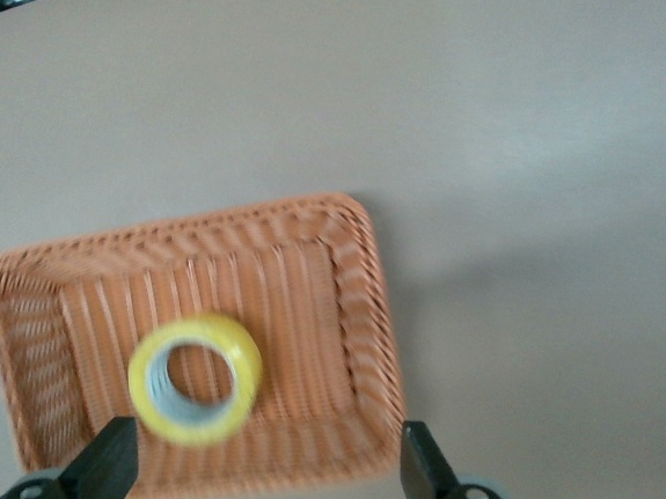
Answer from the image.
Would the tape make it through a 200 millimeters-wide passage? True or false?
true
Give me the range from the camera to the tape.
408 millimeters
